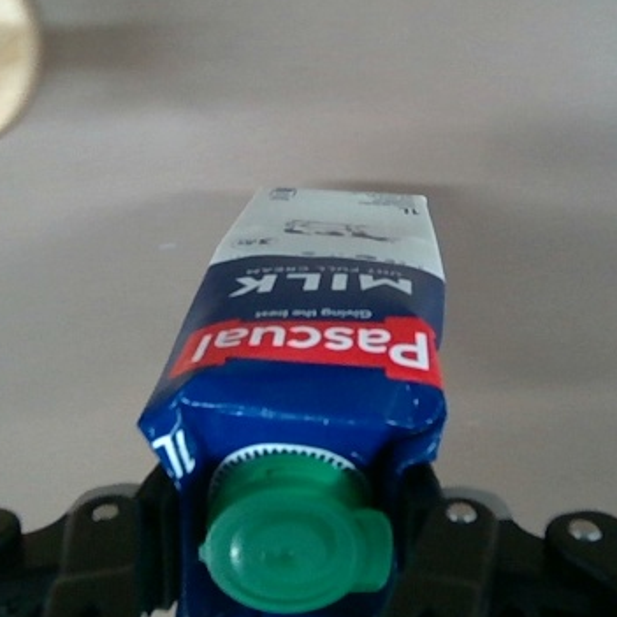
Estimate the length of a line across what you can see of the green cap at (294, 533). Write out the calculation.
True span ≈ 3.4 cm
Edges: (206, 533), (391, 533)
Span in pixels = 391 - 206 = 185 px
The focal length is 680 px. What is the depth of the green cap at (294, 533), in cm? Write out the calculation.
Depth = focal length * true span / span in pixels = 680 * 3.4 / 185 = 12.5 cm
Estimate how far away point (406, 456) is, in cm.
12.9
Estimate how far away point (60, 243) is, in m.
0.39
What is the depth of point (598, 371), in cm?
40.6
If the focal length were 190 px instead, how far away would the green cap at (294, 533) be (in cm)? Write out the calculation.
Depth = focal length * true span / span in pixels = 190 * 3.4 / 185 = 3.5 cm
